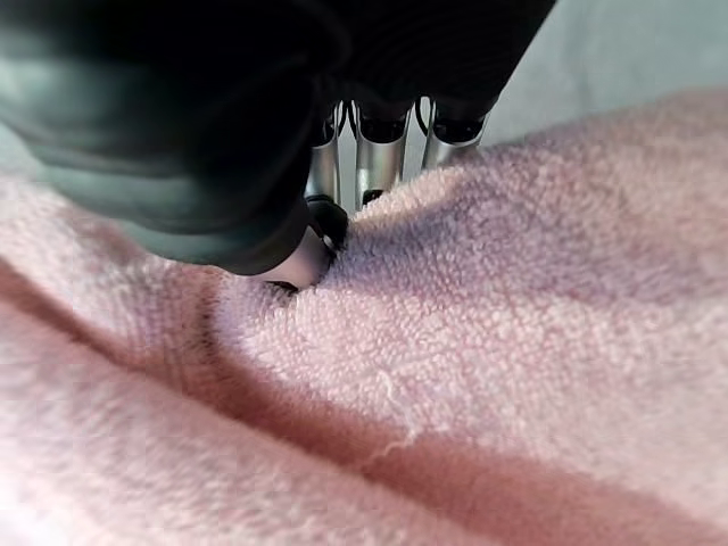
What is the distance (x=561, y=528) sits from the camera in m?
0.105

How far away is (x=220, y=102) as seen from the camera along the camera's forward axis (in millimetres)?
52

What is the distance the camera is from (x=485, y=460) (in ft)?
0.354

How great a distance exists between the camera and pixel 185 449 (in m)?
0.090

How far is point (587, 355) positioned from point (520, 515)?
0.051 meters

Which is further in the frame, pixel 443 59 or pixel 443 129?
pixel 443 129

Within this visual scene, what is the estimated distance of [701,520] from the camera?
0.102 m

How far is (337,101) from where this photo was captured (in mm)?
86

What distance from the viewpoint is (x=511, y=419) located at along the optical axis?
10.8 centimetres

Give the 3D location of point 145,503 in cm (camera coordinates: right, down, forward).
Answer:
(-4.7, 4.9, 8.4)

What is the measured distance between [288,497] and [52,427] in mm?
62

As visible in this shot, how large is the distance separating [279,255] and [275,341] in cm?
2.2

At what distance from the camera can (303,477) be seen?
93 millimetres

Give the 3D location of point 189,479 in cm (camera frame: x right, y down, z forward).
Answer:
(-3.8, 4.6, 8.7)

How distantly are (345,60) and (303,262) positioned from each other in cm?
4.2

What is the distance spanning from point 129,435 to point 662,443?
0.483 feet

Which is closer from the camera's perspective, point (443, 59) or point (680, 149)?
point (443, 59)

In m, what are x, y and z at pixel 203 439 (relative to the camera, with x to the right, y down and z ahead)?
(-0.037, 0.038, 0.093)

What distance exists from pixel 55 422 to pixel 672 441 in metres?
0.169

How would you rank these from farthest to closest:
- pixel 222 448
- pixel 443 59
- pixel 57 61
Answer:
1. pixel 222 448
2. pixel 443 59
3. pixel 57 61

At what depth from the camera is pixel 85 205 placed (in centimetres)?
6.2

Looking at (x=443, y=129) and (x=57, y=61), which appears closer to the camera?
(x=57, y=61)

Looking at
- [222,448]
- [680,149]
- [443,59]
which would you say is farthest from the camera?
[680,149]
